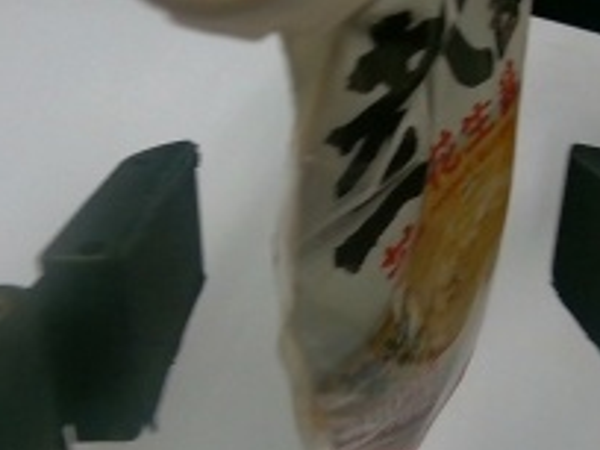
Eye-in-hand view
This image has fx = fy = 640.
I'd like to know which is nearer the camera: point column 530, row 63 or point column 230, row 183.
Point column 230, row 183
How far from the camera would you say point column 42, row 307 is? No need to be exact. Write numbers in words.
Eight centimetres
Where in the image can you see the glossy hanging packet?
column 422, row 225
